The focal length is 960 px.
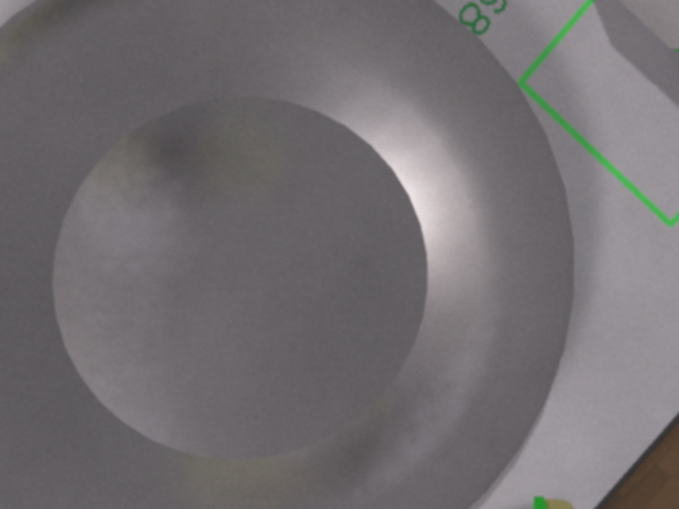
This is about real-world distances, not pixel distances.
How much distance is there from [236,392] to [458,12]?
14.2 centimetres

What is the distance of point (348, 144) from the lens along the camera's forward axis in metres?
0.305

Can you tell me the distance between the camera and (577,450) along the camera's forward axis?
34.5cm

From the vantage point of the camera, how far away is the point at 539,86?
31.5cm

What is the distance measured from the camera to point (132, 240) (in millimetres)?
301

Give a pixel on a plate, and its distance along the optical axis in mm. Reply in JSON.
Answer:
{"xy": [228, 265], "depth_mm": 307}

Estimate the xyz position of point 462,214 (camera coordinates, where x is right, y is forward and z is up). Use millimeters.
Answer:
(40, 310, 13)

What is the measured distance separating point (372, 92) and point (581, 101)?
73mm

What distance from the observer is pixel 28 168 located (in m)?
0.286

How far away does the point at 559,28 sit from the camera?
31.1 centimetres

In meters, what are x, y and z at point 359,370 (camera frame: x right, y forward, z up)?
(0.007, 0.321, -0.039)

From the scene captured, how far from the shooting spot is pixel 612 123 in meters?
0.321

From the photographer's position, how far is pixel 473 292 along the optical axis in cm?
31.6
